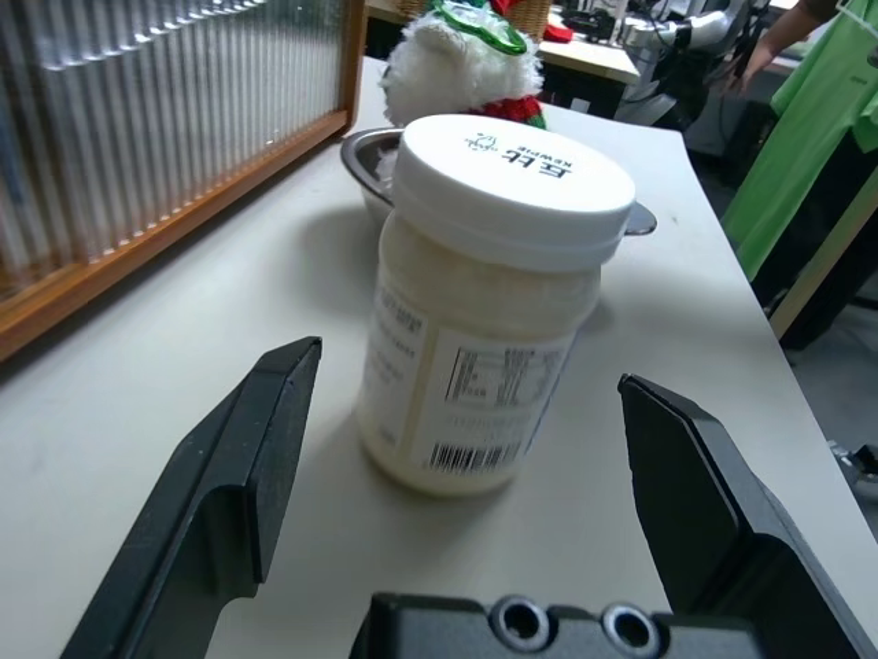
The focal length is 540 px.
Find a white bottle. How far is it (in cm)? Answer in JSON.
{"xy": [508, 220], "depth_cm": 12.2}
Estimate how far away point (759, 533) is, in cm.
6.8
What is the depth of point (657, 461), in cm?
9.4
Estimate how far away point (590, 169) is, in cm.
14.5
